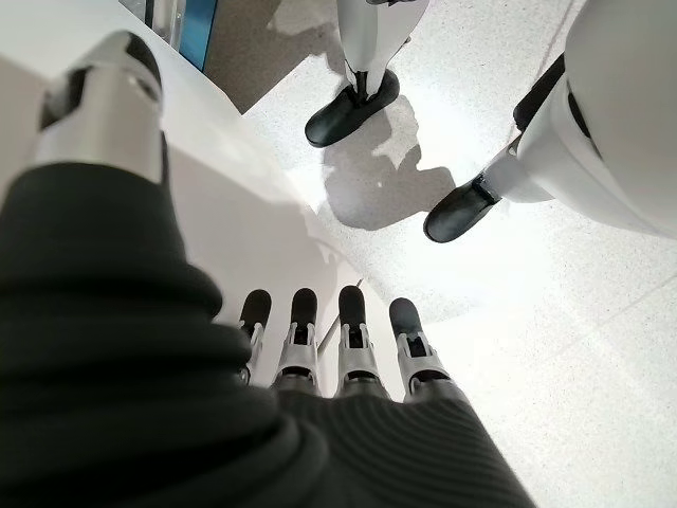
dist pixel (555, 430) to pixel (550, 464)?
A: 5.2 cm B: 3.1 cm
A
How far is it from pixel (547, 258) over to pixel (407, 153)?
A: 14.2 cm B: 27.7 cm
B
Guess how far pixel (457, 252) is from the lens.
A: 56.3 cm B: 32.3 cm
A
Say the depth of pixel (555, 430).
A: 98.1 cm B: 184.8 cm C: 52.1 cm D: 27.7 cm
C
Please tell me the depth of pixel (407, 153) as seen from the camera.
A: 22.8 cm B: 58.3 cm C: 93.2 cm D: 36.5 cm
B
